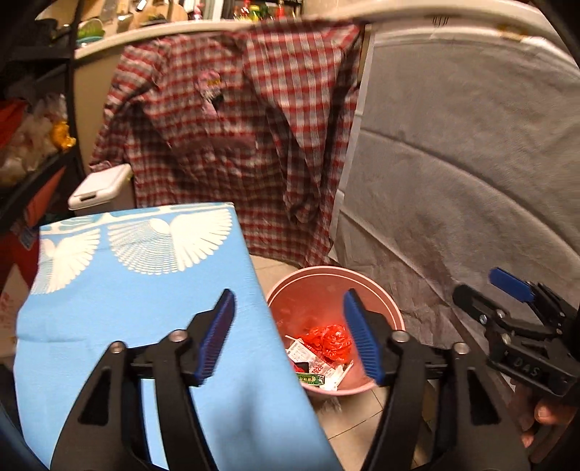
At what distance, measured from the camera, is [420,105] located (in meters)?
0.268

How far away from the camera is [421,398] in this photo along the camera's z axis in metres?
0.043

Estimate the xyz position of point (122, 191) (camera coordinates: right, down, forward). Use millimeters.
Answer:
(-526, -140, 545)

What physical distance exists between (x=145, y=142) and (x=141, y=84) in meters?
0.215

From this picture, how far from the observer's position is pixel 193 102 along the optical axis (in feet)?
1.784

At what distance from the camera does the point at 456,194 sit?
0.814 feet

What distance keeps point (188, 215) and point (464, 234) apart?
0.497 meters

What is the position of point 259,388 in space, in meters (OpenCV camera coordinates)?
(-0.034, 0.165, 0.199)

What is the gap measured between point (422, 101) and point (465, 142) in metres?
0.100

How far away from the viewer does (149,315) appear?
0.253 metres

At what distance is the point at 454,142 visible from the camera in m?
0.231

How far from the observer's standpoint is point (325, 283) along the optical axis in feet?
1.460

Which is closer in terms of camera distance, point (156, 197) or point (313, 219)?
point (313, 219)

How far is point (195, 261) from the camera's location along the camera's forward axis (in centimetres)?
34.9

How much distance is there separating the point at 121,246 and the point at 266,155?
42.9 cm

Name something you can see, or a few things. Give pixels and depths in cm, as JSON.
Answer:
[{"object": "grey covered mattress", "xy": [471, 181], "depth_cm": 22.0}, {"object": "pink trash bin", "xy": [326, 277], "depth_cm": 43.8}, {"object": "red plaid shirt", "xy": [236, 127], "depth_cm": 56.4}, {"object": "crumpled red plastic bag", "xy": [332, 341], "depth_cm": 44.8}, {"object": "blue table", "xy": [145, 308], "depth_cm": 26.1}]

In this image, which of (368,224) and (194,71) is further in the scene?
(194,71)

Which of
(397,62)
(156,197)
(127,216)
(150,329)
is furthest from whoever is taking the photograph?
(156,197)
